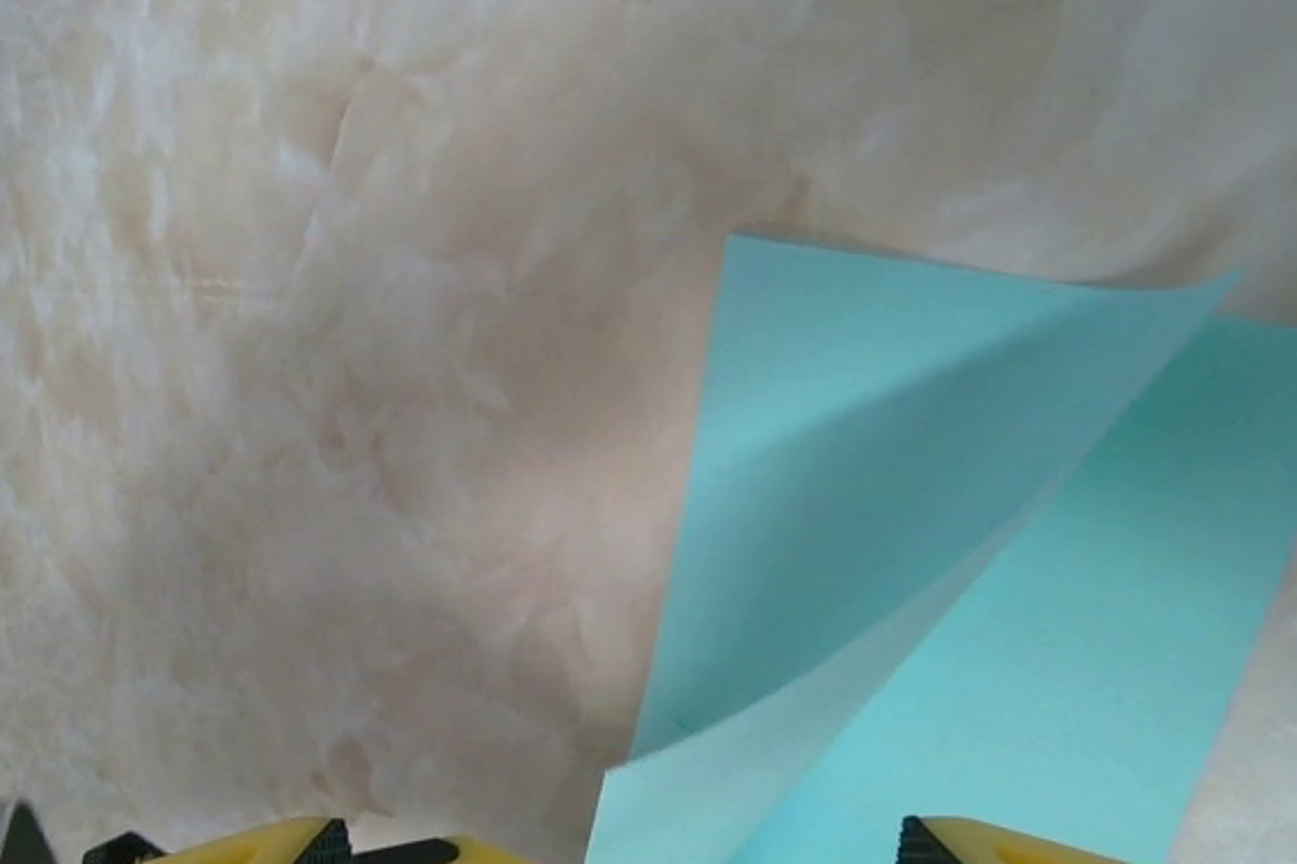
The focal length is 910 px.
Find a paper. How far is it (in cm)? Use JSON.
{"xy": [899, 409], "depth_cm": 14.8}
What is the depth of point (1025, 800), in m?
0.14
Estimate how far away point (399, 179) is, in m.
0.22
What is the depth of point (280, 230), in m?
0.26
